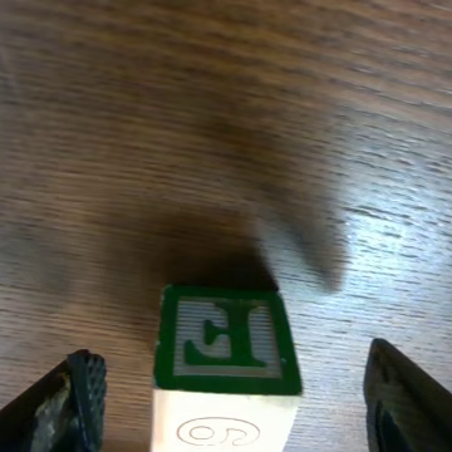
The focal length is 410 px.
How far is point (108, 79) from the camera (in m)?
0.08
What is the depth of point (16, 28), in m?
0.07
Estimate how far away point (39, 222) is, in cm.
9.2
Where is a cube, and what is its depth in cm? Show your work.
Position in the image: (226, 396)
Opposite edges: (154, 367), (299, 374)
Size in pixels = sqrt((299 - 154)^2 + (374 - 367)^2) = 145 px
Physical size ≈ 2.9 cm
Depth = focal length * physical size / size in pixels = 410 * 2.9 / 145 = 8.2 cm
